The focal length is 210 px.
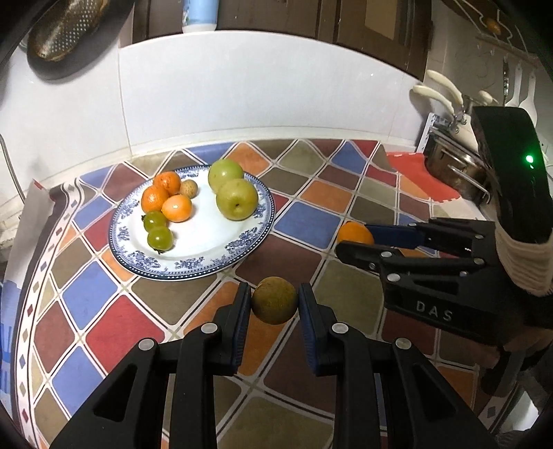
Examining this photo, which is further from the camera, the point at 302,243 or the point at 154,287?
the point at 302,243

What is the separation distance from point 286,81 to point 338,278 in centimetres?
33.4

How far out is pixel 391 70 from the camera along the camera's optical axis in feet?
1.054

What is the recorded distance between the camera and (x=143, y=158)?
29.3 centimetres

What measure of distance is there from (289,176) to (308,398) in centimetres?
31.1

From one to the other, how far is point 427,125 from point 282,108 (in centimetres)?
42.5

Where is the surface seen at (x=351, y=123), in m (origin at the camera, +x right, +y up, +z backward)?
(0.173, 0.247, -0.405)

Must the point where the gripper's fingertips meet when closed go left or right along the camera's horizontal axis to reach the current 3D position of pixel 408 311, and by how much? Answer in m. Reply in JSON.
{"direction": "right", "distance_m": 0.066}

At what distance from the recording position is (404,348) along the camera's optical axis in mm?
60

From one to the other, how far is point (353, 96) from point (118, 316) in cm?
52.7

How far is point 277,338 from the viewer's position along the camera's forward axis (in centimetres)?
15.7

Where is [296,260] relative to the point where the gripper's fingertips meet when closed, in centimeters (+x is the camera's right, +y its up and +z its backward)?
(2.3, 0.8, -8.7)

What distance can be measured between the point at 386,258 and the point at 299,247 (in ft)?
0.400

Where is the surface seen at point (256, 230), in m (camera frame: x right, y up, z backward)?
(-0.018, 0.004, -0.229)

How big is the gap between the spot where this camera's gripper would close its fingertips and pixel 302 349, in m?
0.065

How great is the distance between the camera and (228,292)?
185 millimetres

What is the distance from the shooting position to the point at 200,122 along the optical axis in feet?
1.028

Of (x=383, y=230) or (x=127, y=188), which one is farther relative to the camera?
(x=127, y=188)

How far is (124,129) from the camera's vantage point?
26.3 centimetres

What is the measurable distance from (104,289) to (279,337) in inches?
7.20

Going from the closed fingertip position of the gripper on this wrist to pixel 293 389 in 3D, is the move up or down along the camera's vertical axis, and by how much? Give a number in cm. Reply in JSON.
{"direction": "down", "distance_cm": 8.0}

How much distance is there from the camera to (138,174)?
0.979 feet

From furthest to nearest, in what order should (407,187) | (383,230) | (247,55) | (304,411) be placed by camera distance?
1. (407,187)
2. (247,55)
3. (383,230)
4. (304,411)

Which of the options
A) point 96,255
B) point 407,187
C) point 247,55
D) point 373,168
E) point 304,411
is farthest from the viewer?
point 373,168

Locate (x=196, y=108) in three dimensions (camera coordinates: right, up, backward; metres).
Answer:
(-0.130, 0.211, -0.292)

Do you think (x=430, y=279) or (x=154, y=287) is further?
(x=154, y=287)

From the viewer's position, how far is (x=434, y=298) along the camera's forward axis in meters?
0.072
